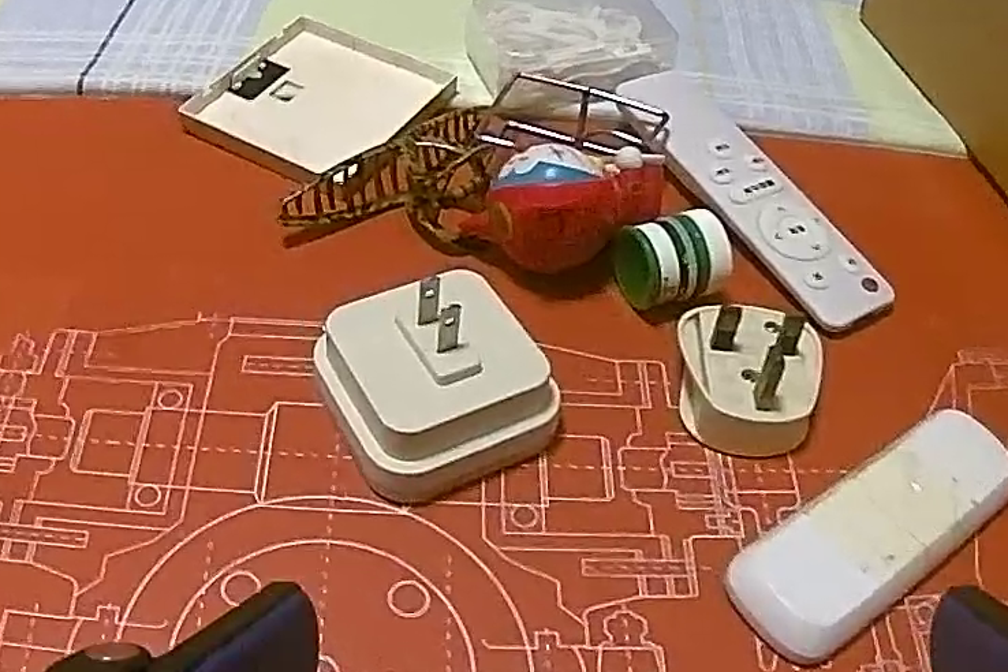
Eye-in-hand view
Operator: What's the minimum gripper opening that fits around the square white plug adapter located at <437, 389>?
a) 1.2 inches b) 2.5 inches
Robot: b
